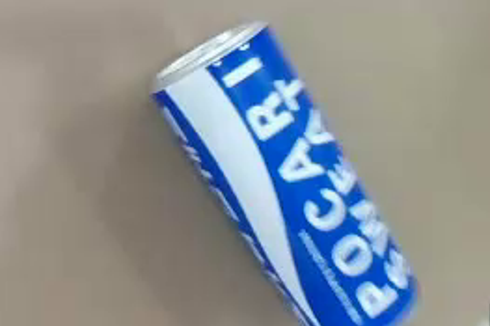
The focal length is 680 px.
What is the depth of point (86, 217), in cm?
26.3
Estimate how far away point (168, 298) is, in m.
0.279
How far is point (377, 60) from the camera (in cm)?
31.5
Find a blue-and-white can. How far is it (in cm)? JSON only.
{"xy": [235, 103], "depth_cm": 23.5}
